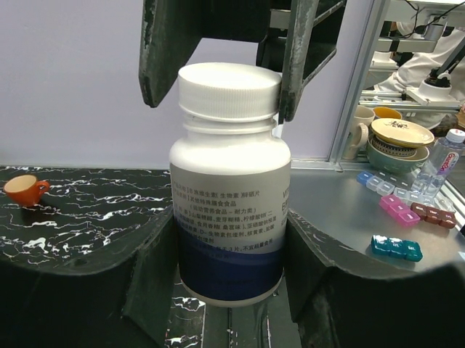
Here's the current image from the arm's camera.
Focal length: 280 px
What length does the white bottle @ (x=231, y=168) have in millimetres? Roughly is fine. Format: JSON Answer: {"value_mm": 101}
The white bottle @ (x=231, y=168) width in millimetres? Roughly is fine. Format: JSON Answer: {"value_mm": 46}
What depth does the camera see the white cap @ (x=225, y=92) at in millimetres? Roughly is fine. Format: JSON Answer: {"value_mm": 92}
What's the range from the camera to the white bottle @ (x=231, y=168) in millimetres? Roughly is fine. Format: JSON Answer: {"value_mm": 98}
